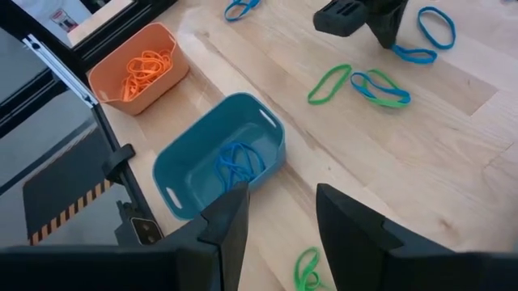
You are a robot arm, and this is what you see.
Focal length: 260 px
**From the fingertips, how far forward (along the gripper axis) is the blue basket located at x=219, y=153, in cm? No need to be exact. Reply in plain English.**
In the pointing direction, the distance still to close between the jaws and the blue basket located at x=219, y=153 is 24 centimeters.

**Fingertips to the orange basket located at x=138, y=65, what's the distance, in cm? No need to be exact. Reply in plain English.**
The gap between the jaw tips and the orange basket located at x=138, y=65 is about 44 centimeters.

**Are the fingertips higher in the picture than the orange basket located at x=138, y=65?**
No.

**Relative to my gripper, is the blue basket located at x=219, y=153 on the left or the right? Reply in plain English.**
To grasp the blue basket located at x=219, y=153, the jaws have to slide left.

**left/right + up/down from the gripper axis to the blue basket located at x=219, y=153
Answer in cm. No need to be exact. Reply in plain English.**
Aligning the claw with the blue basket located at x=219, y=153 in the gripper frame takes 7 centimeters to the left and 8 centimeters down.

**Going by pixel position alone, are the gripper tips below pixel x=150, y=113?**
Yes.

